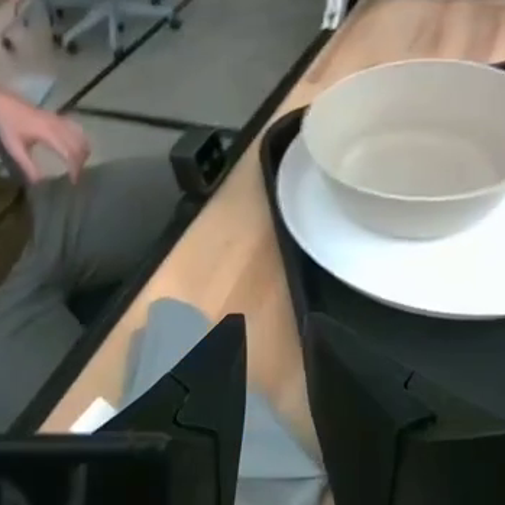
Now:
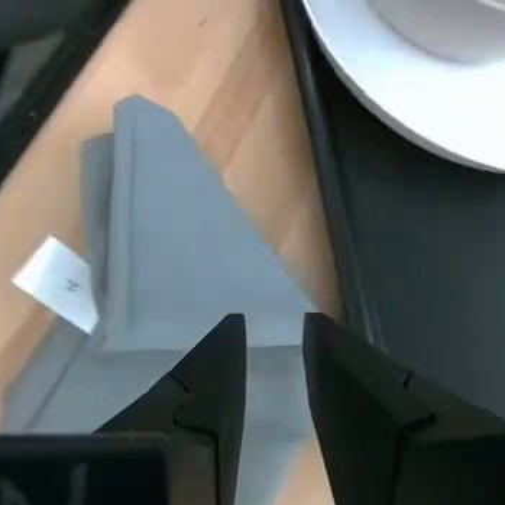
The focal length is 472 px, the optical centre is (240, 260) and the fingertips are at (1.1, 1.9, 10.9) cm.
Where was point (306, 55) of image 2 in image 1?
[289, 252]
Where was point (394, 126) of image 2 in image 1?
[365, 294]
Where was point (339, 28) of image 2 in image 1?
[320, 230]
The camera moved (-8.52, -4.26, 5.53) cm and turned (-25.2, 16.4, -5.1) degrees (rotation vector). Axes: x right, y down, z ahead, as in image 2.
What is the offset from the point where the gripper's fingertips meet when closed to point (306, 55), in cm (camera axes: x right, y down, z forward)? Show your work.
Same point in image 1: (289, 252)
Lens distortion: small
Corrected for the turn = (289, 252) rotated by (25.2, -16.4, 5.1) degrees = (159, 24)
Disparity in x = 159 - 306 = -147 px
Pixels from centre = 159 - 240 = -81 px
Depth = (focal length * move right - pixels from centre * move ahead) / disparity = (472 * (-8.52) - (-81) * 5.53) / (-147) = (-4021.44 - (-447.93)) / (-147) = -3573.51 / (-147) = 24.3 cm
Right of the camera = (x - centre x) * depth / focal length = (306 - 240) * 24.3 / 472 = 3.4 cm
Down from the camera = (y - centre y) * depth / focal length = (55 - 260) * 24.3 / 472 = -10.6 cm
Offset = (right, down, depth) - fingertips = (3.4, -10.6, 24.3) - (1.1, 1.9, 10.9) = (2.3, -12.5, 13.4) cm
Is that point where the fingertips would close? no
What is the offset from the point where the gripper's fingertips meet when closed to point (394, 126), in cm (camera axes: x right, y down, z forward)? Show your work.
Same point in image 1: (365, 294)
Lens distortion: small
Corrected for the turn = (365, 294) rotated by (25.2, -16.4, 5.1) degrees = (235, 85)
Disparity in x = 235 - 394 = -159 px
Pixels from centre = 235 - 240 = -5 px
Depth = (focal length * move right - pixels from centre * move ahead) / disparity = (472 * (-8.52) - (-5) * 5.53) / (-159) = (-4021.44 - (-27.65)) / (-159) = -3993.79 / (-159) = 25.1 cm
Right of the camera = (x - centre x) * depth / focal length = (394 - 240) * 25.1 / 472 = 8.2 cm
Down from the camera = (y - centre y) * depth / focal length = (126 - 260) * 25.1 / 472 = -7.1 cm
Offset = (right, down, depth) - fingertips = (8.2, -7.1, 25.1) - (1.1, 1.9, 10.9) = (7.1, -9.0, 14.2) cm
Is that point where the fingertips would close? no
